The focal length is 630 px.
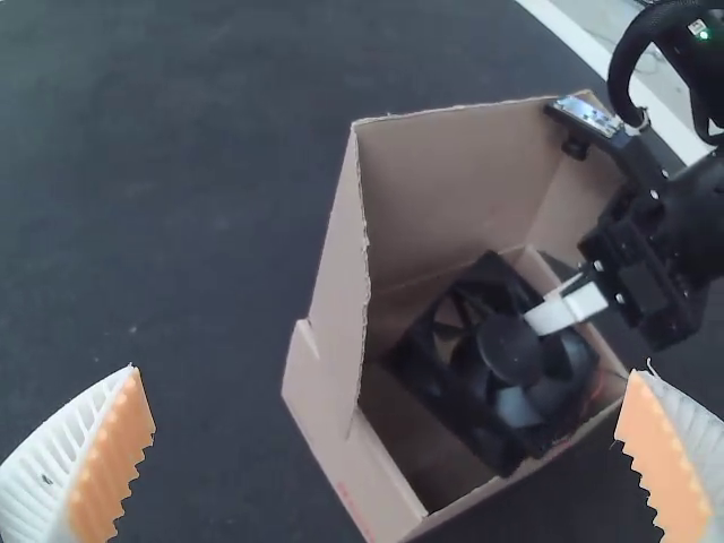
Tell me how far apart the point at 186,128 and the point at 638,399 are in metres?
0.520

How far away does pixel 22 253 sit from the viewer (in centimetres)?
40.8

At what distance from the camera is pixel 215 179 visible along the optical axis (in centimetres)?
51.2

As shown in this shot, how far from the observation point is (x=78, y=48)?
23.21 inches

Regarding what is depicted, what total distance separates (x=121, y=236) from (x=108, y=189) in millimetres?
57

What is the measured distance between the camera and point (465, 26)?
2.767ft

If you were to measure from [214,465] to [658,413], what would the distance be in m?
0.311

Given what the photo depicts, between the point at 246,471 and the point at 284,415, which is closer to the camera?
the point at 246,471

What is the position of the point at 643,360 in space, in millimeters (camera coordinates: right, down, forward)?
(227, 70, 516)

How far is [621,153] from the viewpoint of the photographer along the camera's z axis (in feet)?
0.895

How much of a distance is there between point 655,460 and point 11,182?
529 millimetres

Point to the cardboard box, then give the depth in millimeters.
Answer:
(451, 192), 338 millimeters

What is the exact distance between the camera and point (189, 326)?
0.416m

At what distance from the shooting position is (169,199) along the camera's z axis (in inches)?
19.02

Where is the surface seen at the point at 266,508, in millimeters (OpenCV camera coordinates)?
(-75, 137, 351)

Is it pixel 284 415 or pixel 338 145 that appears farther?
pixel 338 145

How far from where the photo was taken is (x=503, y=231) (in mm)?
395

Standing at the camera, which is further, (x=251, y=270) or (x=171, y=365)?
(x=251, y=270)
